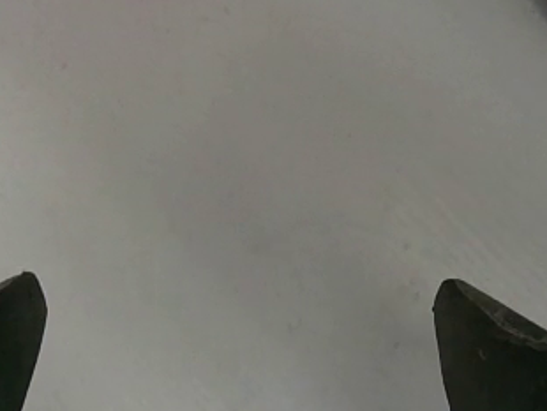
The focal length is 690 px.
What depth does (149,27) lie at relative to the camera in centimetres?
35.8

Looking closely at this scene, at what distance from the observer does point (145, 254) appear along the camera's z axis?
0.338 metres

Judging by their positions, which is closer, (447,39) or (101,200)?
(447,39)

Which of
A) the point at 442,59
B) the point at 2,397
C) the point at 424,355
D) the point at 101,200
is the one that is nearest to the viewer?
the point at 2,397

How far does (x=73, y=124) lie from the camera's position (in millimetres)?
358

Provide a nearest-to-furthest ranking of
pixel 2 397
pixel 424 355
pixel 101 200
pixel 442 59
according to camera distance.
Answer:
pixel 2 397
pixel 424 355
pixel 442 59
pixel 101 200

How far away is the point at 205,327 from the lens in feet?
1.069

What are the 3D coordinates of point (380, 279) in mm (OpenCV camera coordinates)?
(48, 34, 313)

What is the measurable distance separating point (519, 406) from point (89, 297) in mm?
270

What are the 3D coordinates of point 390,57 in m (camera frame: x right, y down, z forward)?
(0.056, -0.070, 0.330)

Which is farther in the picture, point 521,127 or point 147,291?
point 147,291

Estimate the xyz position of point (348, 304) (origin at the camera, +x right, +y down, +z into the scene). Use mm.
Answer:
(34, 45, 315)

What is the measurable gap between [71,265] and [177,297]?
5.9 centimetres

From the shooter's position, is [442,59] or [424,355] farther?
[442,59]

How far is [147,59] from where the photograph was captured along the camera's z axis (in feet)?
1.166

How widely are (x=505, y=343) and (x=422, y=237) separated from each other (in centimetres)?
20.7

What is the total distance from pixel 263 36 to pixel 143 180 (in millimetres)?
93

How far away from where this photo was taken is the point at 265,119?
33.7 cm

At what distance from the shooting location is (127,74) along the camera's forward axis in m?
0.356

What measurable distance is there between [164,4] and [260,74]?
2.59 inches

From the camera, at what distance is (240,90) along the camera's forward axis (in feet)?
1.122

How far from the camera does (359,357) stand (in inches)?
12.19

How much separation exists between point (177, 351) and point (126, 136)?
11.1cm
